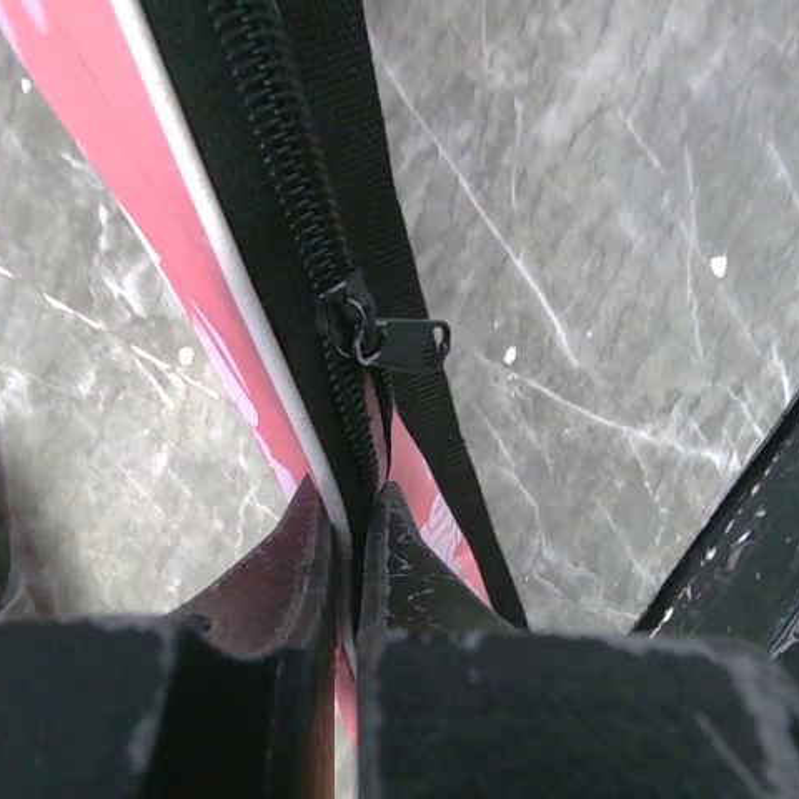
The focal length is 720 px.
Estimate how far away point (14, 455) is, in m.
0.31
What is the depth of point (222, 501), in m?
0.32
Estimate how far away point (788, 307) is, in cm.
34.0
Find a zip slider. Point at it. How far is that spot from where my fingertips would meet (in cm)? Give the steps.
Where the fingertips would meet: pixel (363, 488), depth ≈ 14.9 cm
Zip slider: pixel (397, 345), depth ≈ 10.3 cm
Forward = object depth − fingertip depth = 10.3 − 14.9 = -4.6 cm
Right of the fingertips ≈ 0.7 cm
Down from the fingertips ≈ -2.6 cm
Straight-line distance = √(forward² + right² + down²) = √((-4.6)² + 0.7² + (-2.6)²) = 5.3 cm
